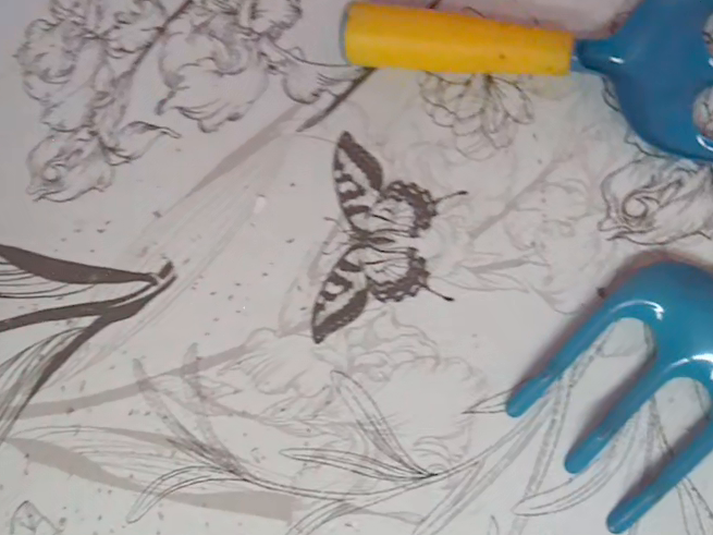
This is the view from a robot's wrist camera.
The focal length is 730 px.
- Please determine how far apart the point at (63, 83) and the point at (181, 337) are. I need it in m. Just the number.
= 0.139
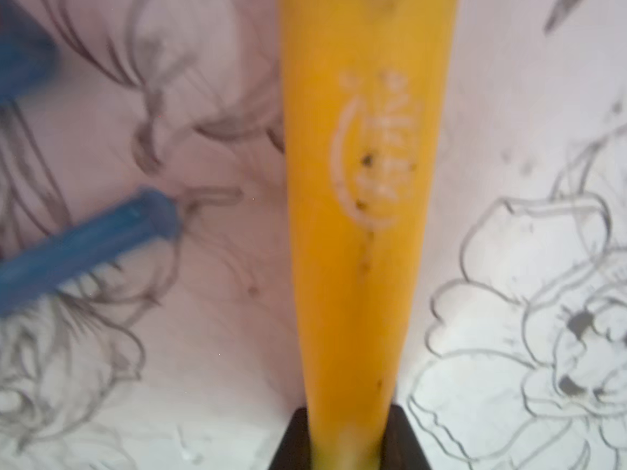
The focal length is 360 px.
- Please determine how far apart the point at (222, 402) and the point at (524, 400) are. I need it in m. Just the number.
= 0.082
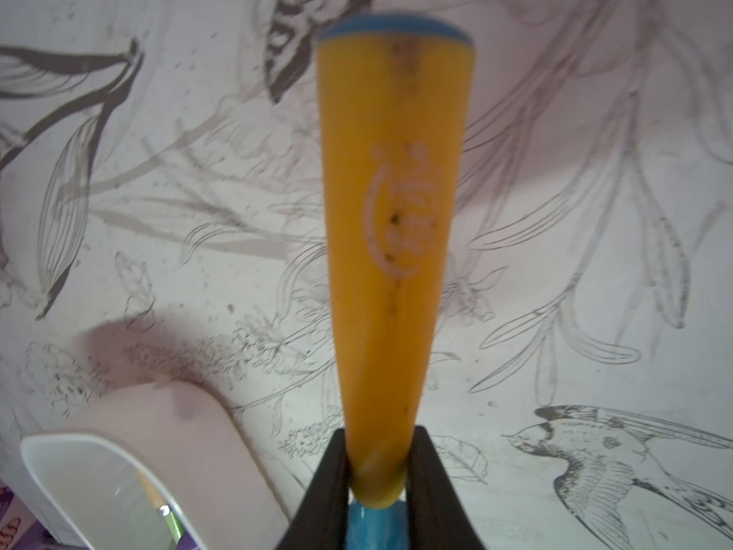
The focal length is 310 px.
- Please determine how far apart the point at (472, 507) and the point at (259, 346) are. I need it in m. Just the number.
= 0.179
